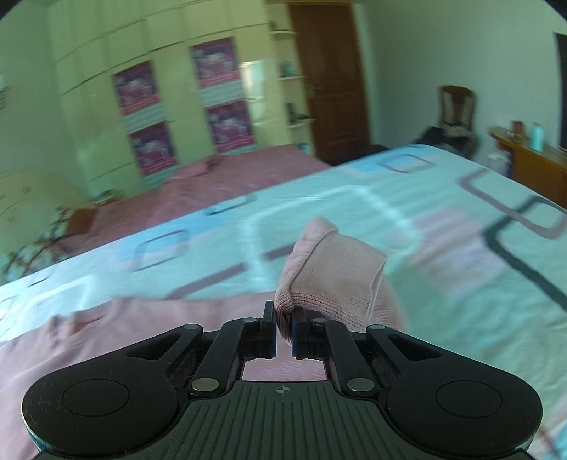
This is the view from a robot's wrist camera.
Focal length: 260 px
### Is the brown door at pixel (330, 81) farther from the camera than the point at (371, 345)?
Yep.

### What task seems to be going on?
Handling cloth on a bed, perhaps folding it

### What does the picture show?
A black two-fingered gripper is over a bed with a patterned sheet and a crumpled pale pink cloth, in a room with light green walls, cupboards and a door.

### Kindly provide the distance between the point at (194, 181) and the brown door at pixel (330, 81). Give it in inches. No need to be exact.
Around 84 inches.

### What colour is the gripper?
Black

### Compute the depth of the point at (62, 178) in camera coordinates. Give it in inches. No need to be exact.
Around 64 inches.

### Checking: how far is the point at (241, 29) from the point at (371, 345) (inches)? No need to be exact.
Around 102 inches.

